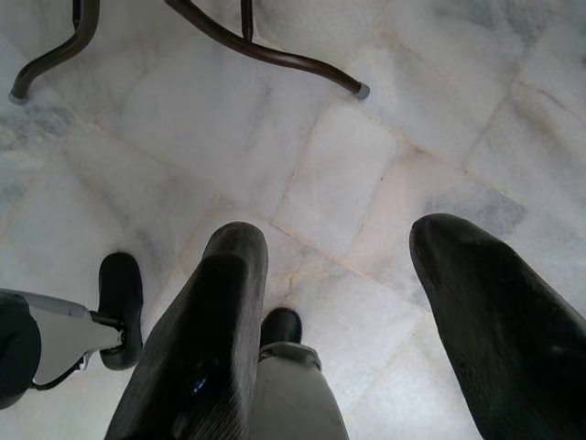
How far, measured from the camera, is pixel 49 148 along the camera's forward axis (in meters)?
0.661

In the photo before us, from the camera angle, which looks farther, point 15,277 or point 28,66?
point 15,277

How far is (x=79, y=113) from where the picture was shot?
0.665m

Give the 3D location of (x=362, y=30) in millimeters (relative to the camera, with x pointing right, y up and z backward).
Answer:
(127, 347, -677)

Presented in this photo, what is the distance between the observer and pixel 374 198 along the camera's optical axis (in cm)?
65.2

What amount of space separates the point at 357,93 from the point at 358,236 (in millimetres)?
251

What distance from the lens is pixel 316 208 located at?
2.134ft

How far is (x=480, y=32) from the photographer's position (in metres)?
0.681

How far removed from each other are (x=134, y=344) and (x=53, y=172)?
337 mm

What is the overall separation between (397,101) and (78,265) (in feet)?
2.099

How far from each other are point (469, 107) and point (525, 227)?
0.236m

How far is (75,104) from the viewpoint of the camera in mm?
666

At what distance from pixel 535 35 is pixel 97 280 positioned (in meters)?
0.912

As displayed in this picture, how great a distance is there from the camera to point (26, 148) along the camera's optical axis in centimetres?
66.2

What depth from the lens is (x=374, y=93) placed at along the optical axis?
667mm

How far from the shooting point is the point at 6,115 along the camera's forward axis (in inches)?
26.22

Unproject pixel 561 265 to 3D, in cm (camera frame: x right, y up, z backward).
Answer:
(47.2, -8.1, -64.7)

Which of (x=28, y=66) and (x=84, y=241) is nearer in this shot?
(x=28, y=66)

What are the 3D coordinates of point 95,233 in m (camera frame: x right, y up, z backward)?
(-0.349, -0.025, -0.651)
